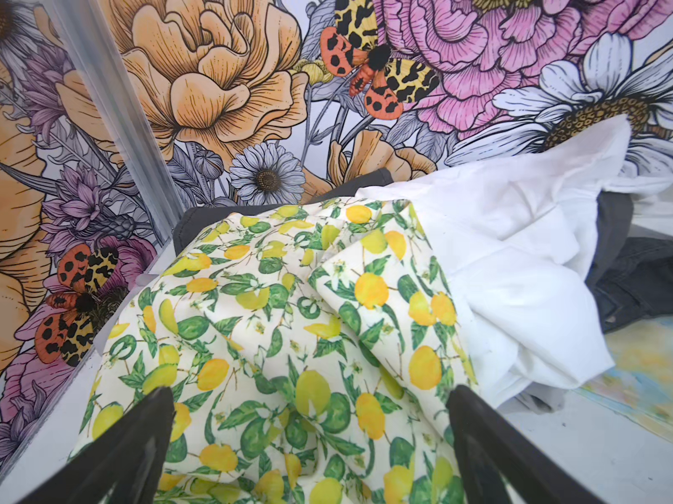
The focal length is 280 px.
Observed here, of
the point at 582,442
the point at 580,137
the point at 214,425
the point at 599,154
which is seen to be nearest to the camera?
the point at 214,425

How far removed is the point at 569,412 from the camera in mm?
279

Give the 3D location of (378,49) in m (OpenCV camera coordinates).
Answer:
(0.049, -0.229, 0.340)

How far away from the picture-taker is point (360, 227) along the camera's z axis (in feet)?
0.83

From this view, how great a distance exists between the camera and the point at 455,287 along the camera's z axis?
0.23m

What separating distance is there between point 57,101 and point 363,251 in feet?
1.31

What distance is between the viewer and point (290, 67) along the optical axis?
1.167 ft

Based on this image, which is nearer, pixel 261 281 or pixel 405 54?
pixel 261 281

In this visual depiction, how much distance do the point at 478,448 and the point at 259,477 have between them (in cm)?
19.9

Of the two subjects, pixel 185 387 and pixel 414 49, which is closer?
pixel 185 387

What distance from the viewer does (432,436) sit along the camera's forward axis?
188 millimetres

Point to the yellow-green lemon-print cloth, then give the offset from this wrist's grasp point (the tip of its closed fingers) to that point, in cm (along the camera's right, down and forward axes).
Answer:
[267,322], offset (-3.5, -0.7, 8.2)

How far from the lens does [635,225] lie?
0.37m

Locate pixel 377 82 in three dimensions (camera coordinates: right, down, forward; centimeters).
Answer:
(5.2, -20.4, 36.3)

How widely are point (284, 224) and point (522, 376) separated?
0.22 m

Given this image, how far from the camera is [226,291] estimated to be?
192 mm

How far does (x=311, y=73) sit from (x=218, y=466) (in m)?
0.39

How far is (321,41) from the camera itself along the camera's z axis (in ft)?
1.10
